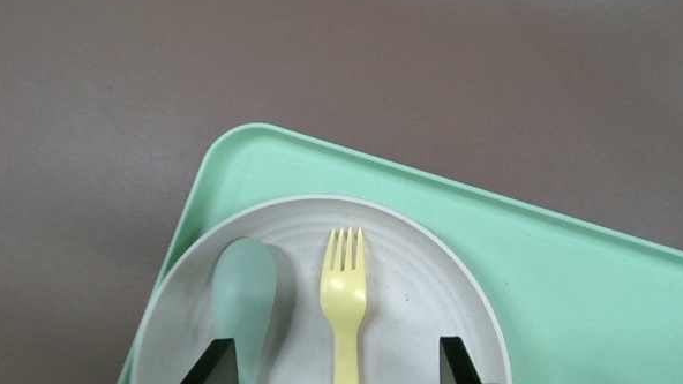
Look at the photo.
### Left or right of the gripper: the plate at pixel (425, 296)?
right

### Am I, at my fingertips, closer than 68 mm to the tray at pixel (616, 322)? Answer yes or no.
no

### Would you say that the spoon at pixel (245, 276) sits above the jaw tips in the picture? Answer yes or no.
yes

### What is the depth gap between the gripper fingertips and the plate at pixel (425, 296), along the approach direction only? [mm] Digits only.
82

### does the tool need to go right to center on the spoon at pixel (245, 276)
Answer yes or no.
no

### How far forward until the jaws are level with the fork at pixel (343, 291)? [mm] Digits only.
75

